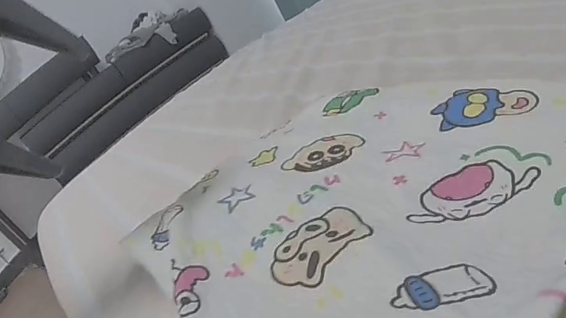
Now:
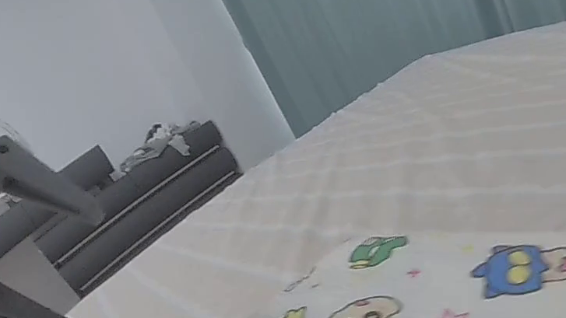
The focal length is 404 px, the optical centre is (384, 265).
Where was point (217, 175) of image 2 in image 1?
[205, 63]
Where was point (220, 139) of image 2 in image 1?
[209, 27]
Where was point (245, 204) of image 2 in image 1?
[231, 80]
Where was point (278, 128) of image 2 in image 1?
[269, 15]
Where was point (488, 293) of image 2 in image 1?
[444, 127]
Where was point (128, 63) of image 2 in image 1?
out of view
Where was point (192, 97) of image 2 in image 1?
out of view
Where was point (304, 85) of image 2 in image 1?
out of view
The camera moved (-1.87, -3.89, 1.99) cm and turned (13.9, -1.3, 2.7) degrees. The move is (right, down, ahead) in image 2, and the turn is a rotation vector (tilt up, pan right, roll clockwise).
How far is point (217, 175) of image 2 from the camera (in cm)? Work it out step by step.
Match in image 1: (205, 63)
Lens distortion: too large to triangulate
Estimated depth ≈ 224.8 cm
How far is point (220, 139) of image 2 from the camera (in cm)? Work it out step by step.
Match in image 1: (209, 27)
Lens distortion: too large to triangulate
Estimated depth ≈ 223.7 cm
